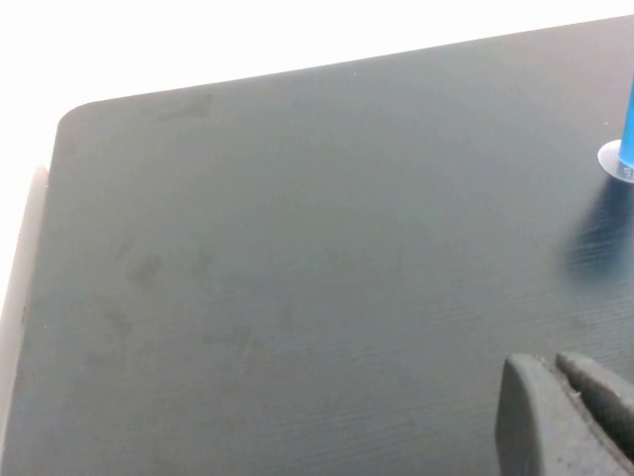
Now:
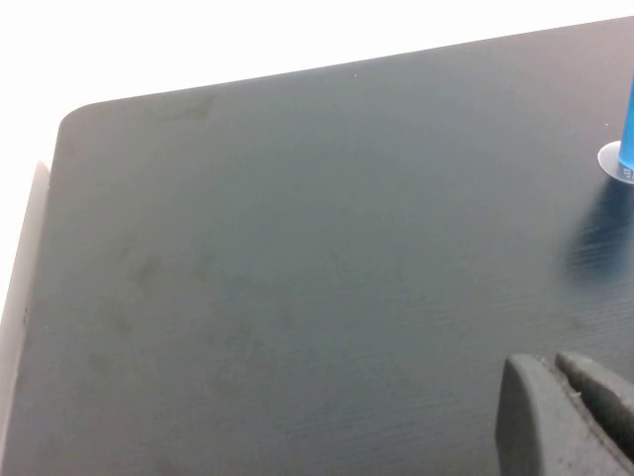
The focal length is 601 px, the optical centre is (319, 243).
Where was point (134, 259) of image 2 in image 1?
[133, 258]
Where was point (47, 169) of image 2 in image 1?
[45, 169]
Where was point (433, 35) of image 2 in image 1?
[433, 34]
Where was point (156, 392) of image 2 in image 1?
[154, 391]
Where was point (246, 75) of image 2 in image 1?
[245, 74]
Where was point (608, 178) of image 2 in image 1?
[608, 178]
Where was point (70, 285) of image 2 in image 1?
[69, 284]
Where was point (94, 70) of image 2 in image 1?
[93, 69]
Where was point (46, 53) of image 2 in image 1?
[45, 51]
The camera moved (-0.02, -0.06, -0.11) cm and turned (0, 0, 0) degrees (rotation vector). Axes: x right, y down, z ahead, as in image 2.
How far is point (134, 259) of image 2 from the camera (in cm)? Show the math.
Match in image 1: (133, 258)
Lens distortion: small
Without the rotation = (133, 258) rotated by (0, 0, 0) degrees = (133, 258)
Parallax in x = 133 - 134 = -1 px, too small to triangulate
Estimated depth ≈ 47.2 cm
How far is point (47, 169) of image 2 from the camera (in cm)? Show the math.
Match in image 1: (45, 169)
Lens distortion: small
Without the rotation = (45, 169) rotated by (0, 0, 0) degrees = (45, 169)
Parallax in x = 45 - 47 = -2 px, too small to triangulate
Estimated depth ≈ 60.9 cm
